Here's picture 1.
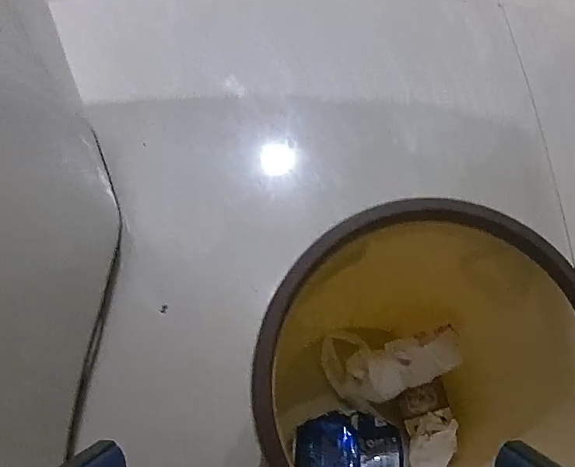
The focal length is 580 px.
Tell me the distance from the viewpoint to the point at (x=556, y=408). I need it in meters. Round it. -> Around 0.41 meters.
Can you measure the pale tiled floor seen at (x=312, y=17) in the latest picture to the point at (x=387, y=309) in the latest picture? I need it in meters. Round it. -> Just about 0.45 meters.
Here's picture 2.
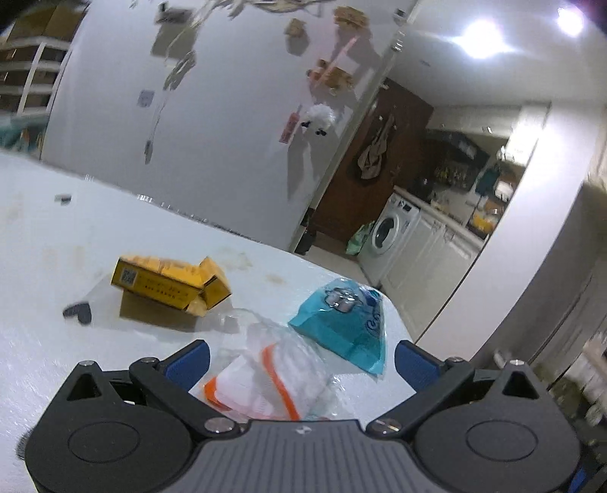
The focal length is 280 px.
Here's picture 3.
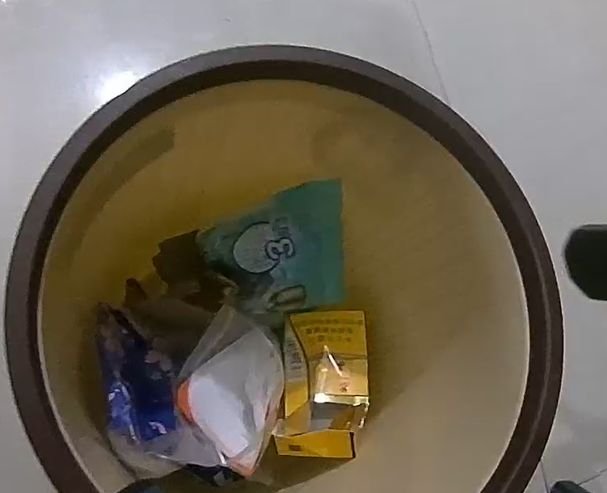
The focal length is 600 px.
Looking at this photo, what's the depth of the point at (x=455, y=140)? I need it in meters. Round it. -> 0.29 meters from the camera.
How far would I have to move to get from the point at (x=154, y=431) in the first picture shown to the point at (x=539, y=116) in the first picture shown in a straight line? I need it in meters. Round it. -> They're about 0.65 meters apart.
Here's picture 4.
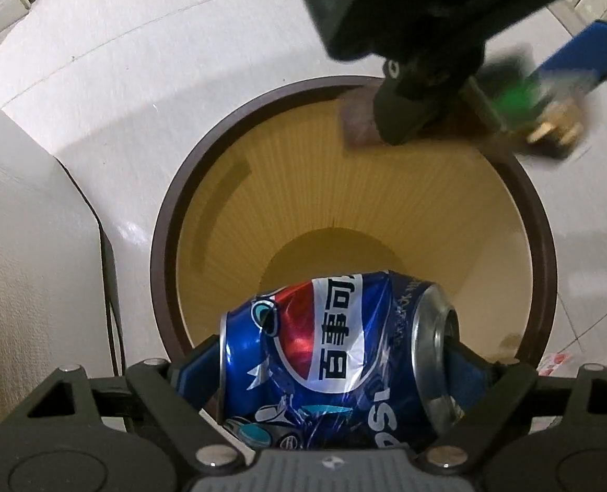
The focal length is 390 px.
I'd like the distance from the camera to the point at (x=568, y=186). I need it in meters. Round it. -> 0.52 meters from the camera.
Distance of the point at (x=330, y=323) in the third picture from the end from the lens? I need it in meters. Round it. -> Maybe 0.28 meters.
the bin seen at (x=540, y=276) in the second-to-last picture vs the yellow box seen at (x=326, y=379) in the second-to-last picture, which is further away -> the yellow box
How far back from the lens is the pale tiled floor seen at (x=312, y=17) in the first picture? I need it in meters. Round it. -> 0.78 meters or so.
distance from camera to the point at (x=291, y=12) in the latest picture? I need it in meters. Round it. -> I'd estimate 0.60 meters.
